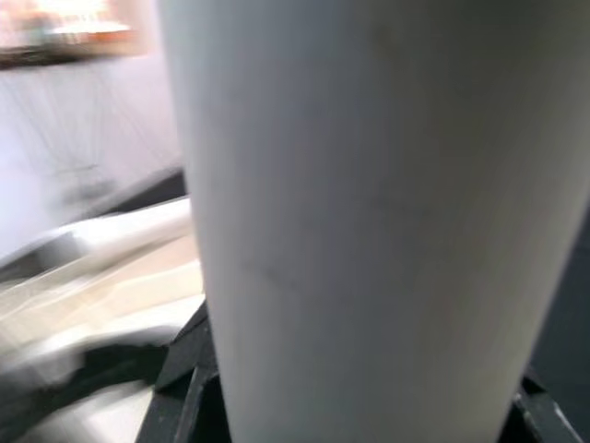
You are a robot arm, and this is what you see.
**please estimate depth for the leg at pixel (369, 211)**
Around 4.5 centimetres

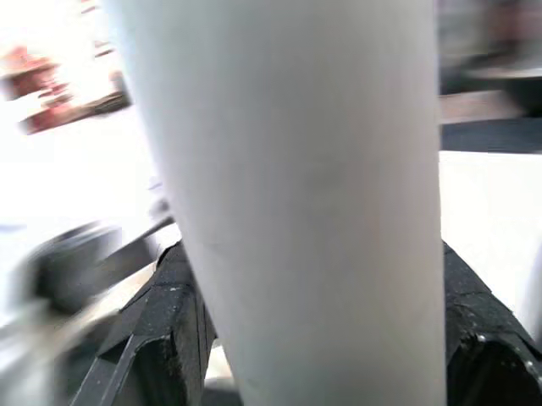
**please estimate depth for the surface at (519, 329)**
Around 5.9 centimetres

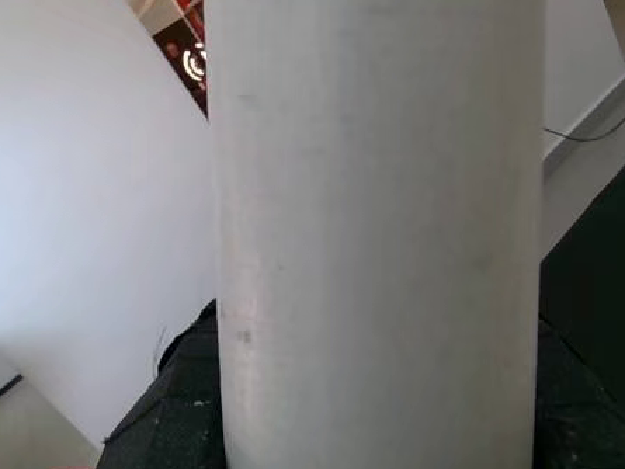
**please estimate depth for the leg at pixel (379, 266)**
Around 5.3 centimetres

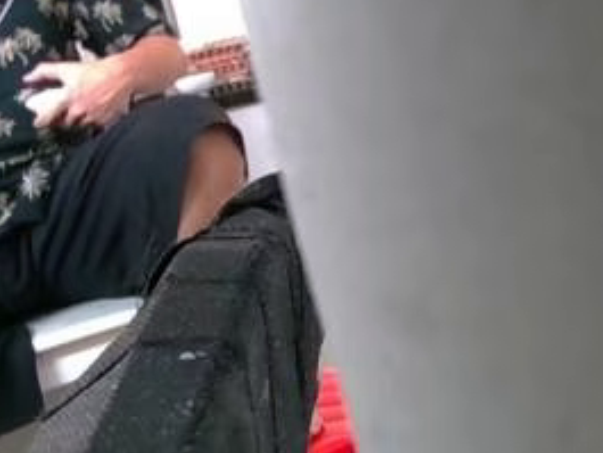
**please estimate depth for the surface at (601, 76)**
Around 3.4 centimetres

